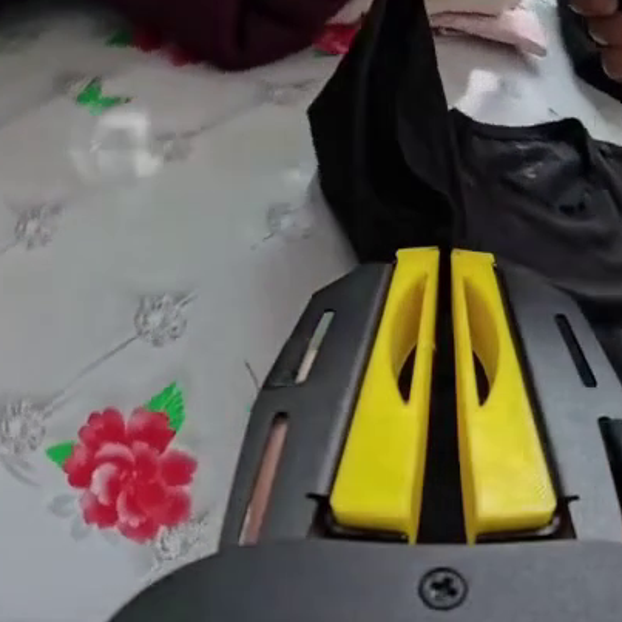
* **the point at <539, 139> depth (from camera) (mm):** 509
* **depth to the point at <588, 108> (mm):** 590
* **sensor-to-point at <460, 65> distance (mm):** 558
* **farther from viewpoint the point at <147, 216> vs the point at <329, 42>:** point at <329, 42>
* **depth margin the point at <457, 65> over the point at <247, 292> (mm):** 177
